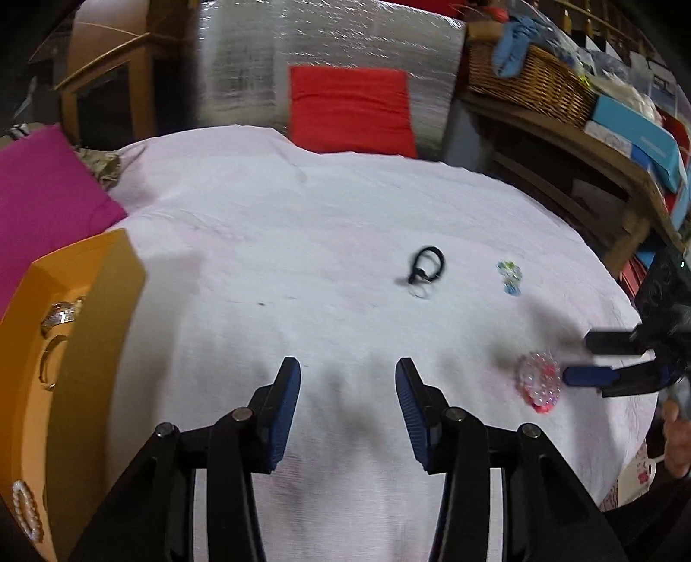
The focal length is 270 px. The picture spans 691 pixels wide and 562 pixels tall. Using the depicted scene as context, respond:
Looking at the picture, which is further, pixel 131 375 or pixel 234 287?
pixel 234 287

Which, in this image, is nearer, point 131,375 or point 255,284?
point 131,375

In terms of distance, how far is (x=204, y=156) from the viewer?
0.437 meters

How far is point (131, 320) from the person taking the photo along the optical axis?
0.186 metres

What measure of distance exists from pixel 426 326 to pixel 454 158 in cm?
110.9

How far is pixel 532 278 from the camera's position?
28.0 centimetres

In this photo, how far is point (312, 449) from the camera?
0.142m

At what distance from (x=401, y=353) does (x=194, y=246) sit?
249 millimetres

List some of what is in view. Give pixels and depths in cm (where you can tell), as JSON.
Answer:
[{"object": "white cloth", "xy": [302, 225], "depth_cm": 30.6}, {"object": "silver foil sheet", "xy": [302, 52]}, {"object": "wicker basket", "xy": [531, 82]}, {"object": "pearl bracelet", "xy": [26, 510]}, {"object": "magenta cushion", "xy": [48, 195]}, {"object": "red cushion", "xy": [350, 108], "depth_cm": 66.7}]

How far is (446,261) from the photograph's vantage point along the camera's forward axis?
10.91 inches

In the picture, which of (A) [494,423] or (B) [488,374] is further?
(B) [488,374]

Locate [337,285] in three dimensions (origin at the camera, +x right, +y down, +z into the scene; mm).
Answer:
(-8, -11, 243)

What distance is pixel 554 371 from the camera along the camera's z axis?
0.185 meters

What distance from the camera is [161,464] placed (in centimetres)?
5.0

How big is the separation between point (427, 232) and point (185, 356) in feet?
0.960

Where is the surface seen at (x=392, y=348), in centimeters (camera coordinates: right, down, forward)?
(3.6, 3.9, 19.9)

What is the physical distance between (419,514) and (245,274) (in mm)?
245

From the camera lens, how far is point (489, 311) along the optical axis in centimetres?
23.2
